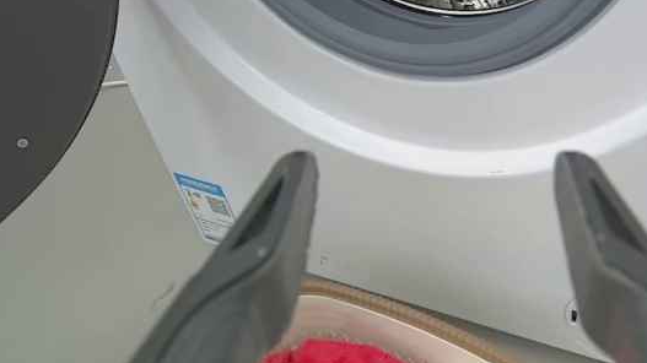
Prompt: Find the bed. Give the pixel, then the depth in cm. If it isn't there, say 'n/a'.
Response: n/a

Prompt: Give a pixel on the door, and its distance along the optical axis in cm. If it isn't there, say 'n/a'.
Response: x=47, y=70, 46.8 centimetres

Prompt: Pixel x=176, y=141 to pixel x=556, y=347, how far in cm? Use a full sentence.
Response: Pixel x=556, y=347 lies at a distance from pixel x=176, y=141 of about 44.0 centimetres.

